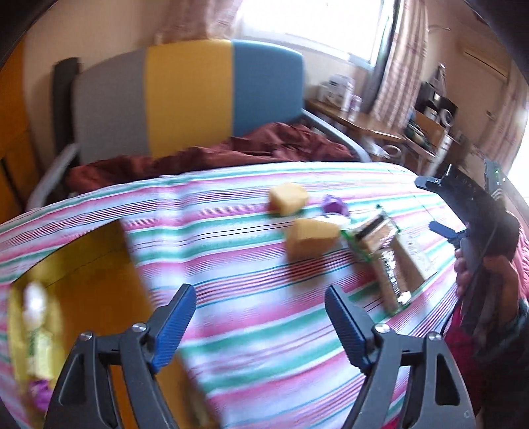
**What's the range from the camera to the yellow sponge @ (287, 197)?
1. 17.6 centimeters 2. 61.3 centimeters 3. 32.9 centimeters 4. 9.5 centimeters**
3.

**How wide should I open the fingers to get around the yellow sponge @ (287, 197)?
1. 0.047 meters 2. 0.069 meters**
2.

